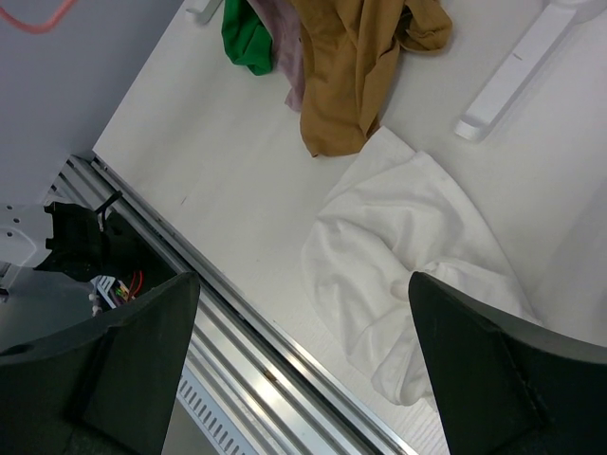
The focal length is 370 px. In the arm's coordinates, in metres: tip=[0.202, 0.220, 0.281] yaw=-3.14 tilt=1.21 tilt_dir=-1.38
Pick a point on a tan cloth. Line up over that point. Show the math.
Tan cloth: at (353, 38)
Where the gripper would land: (421, 319)
Gap right in the image ≈ -0.040 m
Gap up in the image ≈ 0.331 m
Image right, in the arm's axes = (cos(yaw), sin(yaw)) = (cos(-3.14), sin(-3.14)) = (-1.000, -0.002)
Image up, in the arm's axes = (-sin(yaw), cos(yaw)) = (0.002, -1.000)
Move = gap right × image right + gap up × image up = -0.040 × (-1.000, -0.002) + 0.331 × (0.002, -1.000) = (0.041, -0.331) m
Goal = tip + move = (0.202, 0.220) + (0.041, -0.331) = (0.243, -0.111) m
Distance to move = √(0.041² + (-0.331)²) = 0.334 m
Already lined up (within 0.02 m)? 0.334 ≥ 0.02, so no
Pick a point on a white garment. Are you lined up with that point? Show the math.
White garment: at (396, 218)
Where the gripper would land: (421, 319)
Gap right in the image ≈ -0.016 m
Gap up in the image ≈ 0.109 m
Image right, in the arm's axes = (cos(yaw), sin(yaw)) = (cos(-3.14), sin(-3.14)) = (-1.000, -0.002)
Image up, in the arm's axes = (-sin(yaw), cos(yaw)) = (0.002, -1.000)
Move = gap right × image right + gap up × image up = -0.016 × (-1.000, -0.002) + 0.109 × (0.002, -1.000) = (0.016, -0.109) m
Goal = tip + move = (0.202, 0.220) + (0.016, -0.109) = (0.218, 0.111) m
Distance to move = √(0.016² + (-0.109)²) = 0.110 m
Lined up (within 0.02 m)? 0.110 ≥ 0.02, so no
